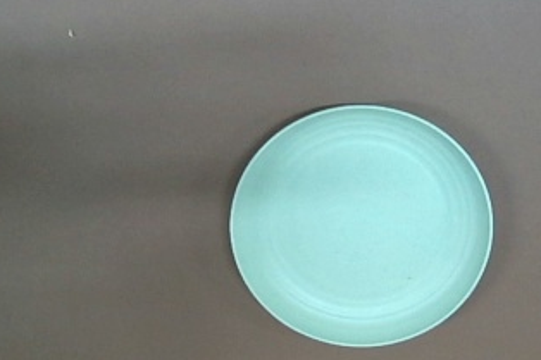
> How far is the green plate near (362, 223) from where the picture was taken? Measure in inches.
23.2
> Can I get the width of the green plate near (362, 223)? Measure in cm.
22.7
